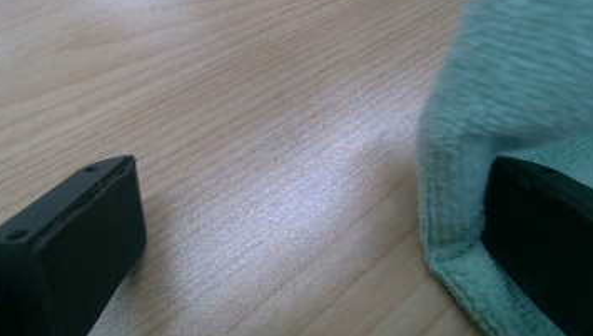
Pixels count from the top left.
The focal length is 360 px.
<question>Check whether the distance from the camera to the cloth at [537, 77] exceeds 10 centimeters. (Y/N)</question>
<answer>N</answer>
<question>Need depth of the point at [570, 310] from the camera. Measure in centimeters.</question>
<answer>6.6 centimeters</answer>
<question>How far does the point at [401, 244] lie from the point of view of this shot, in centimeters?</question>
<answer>9.8 centimeters</answer>
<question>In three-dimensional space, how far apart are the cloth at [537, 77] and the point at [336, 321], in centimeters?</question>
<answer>6.7 centimeters</answer>
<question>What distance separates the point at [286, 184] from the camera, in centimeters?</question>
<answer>10.4 centimeters</answer>
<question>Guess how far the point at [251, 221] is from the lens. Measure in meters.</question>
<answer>0.099 meters</answer>
